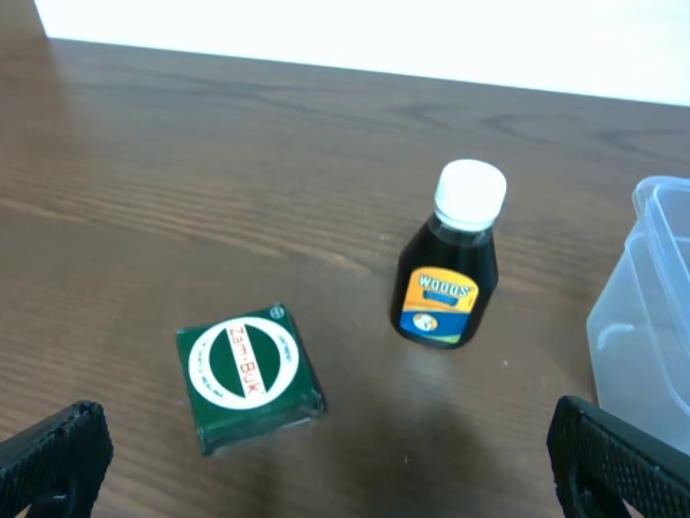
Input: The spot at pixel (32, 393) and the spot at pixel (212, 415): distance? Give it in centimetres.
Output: 11.2
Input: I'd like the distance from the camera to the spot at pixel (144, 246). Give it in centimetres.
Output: 33.5
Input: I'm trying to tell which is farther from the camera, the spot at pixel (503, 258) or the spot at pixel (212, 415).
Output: spot at pixel (503, 258)
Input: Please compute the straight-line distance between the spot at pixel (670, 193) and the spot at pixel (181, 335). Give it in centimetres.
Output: 26.1
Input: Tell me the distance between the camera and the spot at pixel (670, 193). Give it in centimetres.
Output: 23.8
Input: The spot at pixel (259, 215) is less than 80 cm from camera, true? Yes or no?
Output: yes
